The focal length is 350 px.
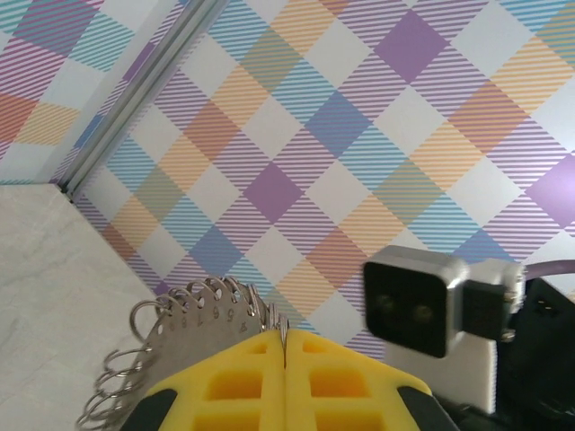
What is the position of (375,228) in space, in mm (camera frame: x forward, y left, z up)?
(651, -171, -22)

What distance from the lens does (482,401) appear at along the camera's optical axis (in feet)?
0.52

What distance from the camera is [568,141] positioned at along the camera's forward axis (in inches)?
22.12

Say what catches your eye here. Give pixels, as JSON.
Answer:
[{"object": "keyring", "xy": [184, 324]}]

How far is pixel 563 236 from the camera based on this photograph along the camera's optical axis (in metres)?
0.58

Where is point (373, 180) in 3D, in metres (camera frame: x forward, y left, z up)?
(0.642, -0.165, 0.065)

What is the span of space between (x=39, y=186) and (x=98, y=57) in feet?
0.92

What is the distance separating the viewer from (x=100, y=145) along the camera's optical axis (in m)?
0.73

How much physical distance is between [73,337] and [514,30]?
0.82m

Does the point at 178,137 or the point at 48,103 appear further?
the point at 178,137

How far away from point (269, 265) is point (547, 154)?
517 millimetres

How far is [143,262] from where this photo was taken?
2.525 ft

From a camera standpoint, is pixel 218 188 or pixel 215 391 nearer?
pixel 215 391

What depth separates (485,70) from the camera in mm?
577

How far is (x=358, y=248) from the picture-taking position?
0.66 metres

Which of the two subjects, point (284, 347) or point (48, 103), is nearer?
point (284, 347)

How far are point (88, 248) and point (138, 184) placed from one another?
0.563 feet

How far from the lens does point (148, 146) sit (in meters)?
0.74
